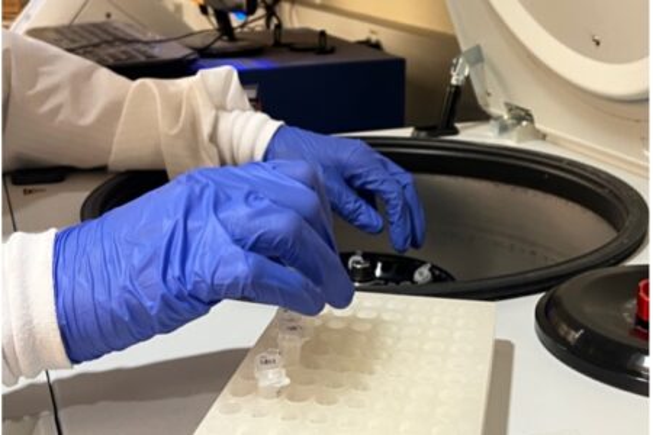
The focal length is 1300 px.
Give me the width of the blue nitrile glove at (196,254), please.
~8.5 cm
Before I go further, how long is the black rubber gasket at (482,168)?
~40.6 cm
Depth-wise, which is further back, the blue nitrile glove at (196,254) or the keyboard at (119,47)?
the keyboard
